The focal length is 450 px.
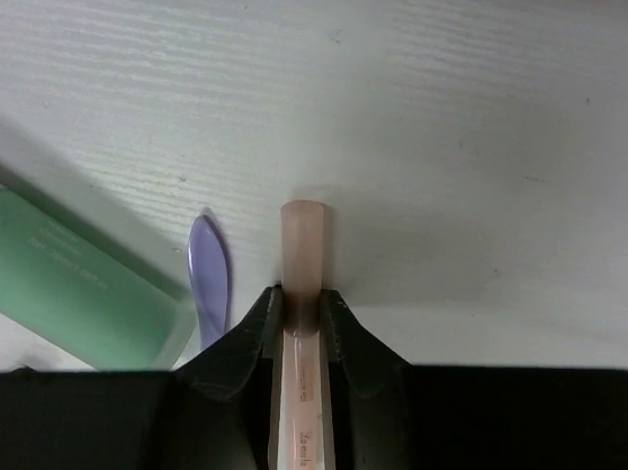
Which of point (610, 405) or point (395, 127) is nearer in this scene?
point (610, 405)

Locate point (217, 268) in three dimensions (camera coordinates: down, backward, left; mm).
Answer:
(11, -146, 32)

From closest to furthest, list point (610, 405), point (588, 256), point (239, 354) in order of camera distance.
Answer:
point (610, 405), point (239, 354), point (588, 256)

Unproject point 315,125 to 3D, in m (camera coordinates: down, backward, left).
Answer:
(-0.031, -0.124, 0.000)

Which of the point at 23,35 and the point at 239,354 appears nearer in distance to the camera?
the point at 239,354

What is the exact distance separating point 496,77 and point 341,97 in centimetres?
4.0

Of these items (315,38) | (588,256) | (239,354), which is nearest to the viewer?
(239,354)

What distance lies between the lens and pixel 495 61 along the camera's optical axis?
0.114 meters

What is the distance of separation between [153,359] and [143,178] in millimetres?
55

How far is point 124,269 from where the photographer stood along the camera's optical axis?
0.139 m

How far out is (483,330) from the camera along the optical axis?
15.5 cm

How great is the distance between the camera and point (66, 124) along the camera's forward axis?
126 millimetres

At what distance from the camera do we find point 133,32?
0.373 feet

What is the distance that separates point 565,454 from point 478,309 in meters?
0.128

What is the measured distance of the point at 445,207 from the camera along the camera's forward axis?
0.439 ft

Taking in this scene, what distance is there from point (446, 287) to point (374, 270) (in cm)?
2.5

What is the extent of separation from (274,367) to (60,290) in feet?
0.227

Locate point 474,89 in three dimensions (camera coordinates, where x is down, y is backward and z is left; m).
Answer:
(-0.038, -0.117, -0.042)

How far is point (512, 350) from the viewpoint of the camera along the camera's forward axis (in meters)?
0.159

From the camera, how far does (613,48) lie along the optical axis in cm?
11.1

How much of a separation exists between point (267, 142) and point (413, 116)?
0.041 meters

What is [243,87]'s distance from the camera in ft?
0.392

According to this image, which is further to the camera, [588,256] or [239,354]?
[588,256]
